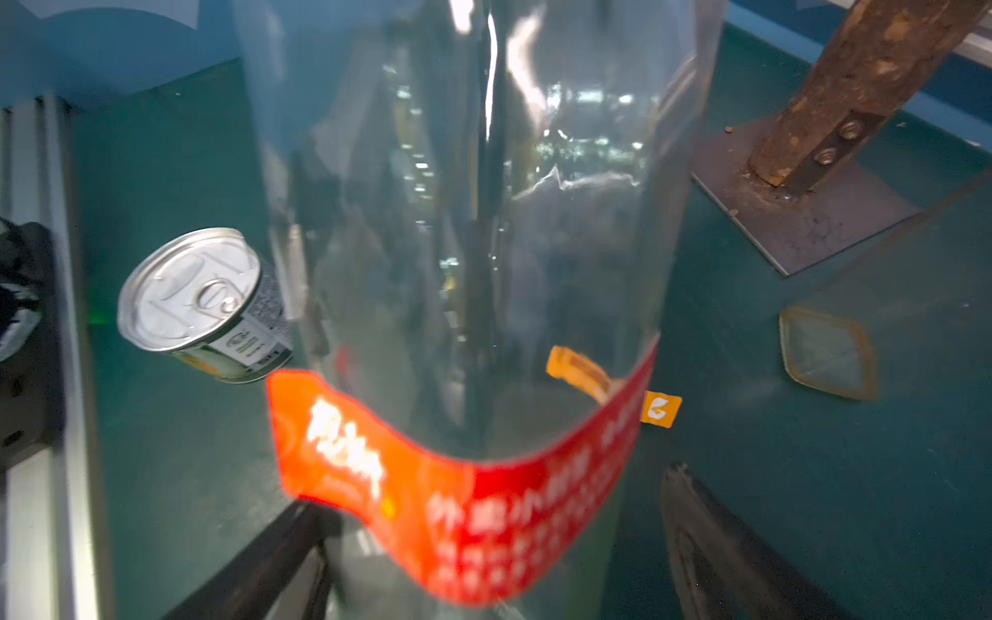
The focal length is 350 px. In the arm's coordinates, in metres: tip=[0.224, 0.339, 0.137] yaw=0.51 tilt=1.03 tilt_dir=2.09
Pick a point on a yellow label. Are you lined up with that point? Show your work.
Yellow label: at (659, 412)
Where the gripper would land if it went straight down: (498, 513)
Offset right in the picture: about 0.101 m
Offset up in the picture: about 0.052 m
Picture right, in the arm's axes = (cos(yaw), sin(yaw)) = (cos(0.51), sin(0.51)) = (0.873, 0.488)
Picture up, in the arm's axes = (-sin(yaw), cos(yaw)) = (-0.488, 0.873)
Move = offset right * picture right + offset up * picture up = 0.101 * (0.873, 0.488) + 0.052 * (-0.488, 0.873) = (0.063, 0.095) m
Target = tip + move = (0.224, 0.339) + (0.063, 0.095) = (0.287, 0.434) m
Length of the move = sqrt(0.063^2 + 0.095^2) = 0.114 m
Lined up (within 0.02 m)? 0.114 >= 0.02, so no
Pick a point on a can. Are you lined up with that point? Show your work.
Can: at (201, 300)
Where the gripper would land if it went straight down: (498, 513)
Offset right in the picture: about -0.179 m
Offset up in the picture: about 0.098 m
Picture right, in the arm's axes = (cos(yaw), sin(yaw)) = (cos(0.51), sin(0.51)) = (0.873, 0.488)
Picture up, in the arm's axes = (-sin(yaw), cos(yaw)) = (-0.488, 0.873)
Move = offset right * picture right + offset up * picture up = -0.179 * (0.873, 0.488) + 0.098 * (-0.488, 0.873) = (-0.204, -0.002) m
Target = tip + move = (0.224, 0.339) + (-0.204, -0.002) = (0.020, 0.337) m
Length of the move = sqrt((-0.204)^2 + (-0.002)^2) = 0.204 m
Lined up (within 0.02 m)? 0.204 >= 0.02, so no
